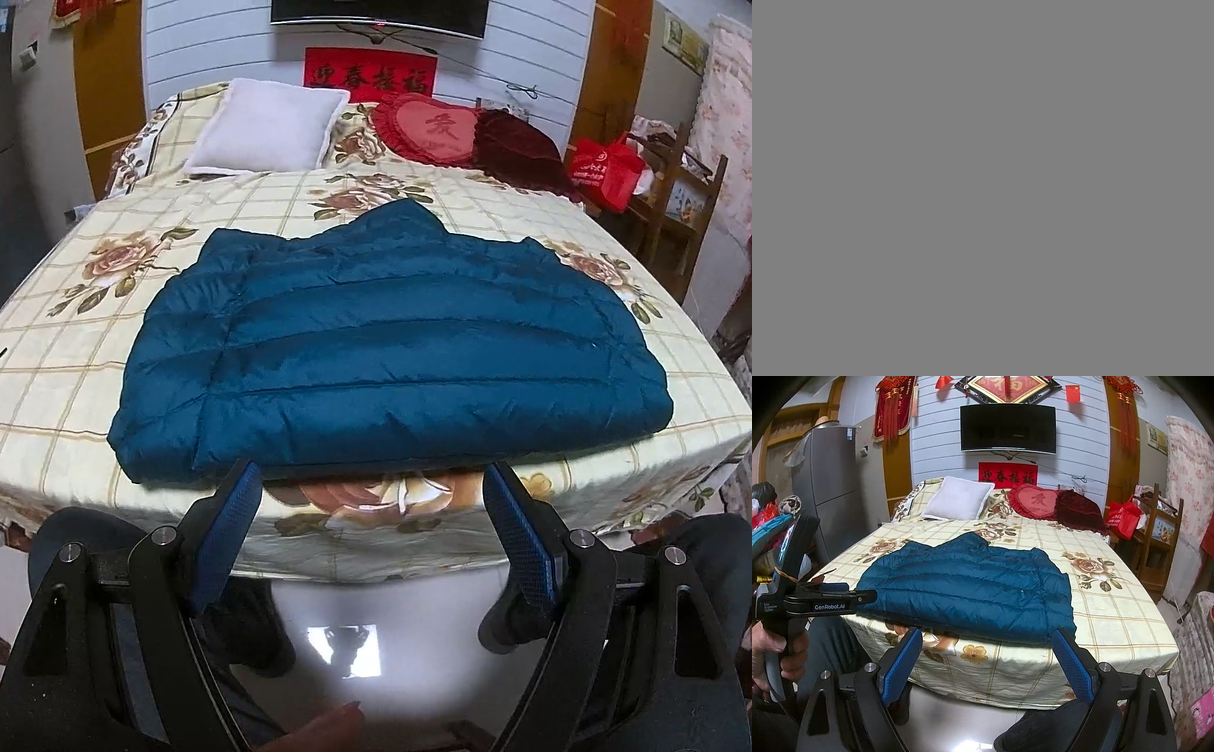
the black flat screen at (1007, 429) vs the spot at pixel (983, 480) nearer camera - the black flat screen at (1007, 429)
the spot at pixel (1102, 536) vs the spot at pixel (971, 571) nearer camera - the spot at pixel (971, 571)
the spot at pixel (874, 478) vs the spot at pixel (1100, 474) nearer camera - the spot at pixel (1100, 474)
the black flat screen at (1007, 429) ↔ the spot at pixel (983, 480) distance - 502 mm
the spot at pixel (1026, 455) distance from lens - 1147 mm
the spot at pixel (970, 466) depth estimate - 1273 mm
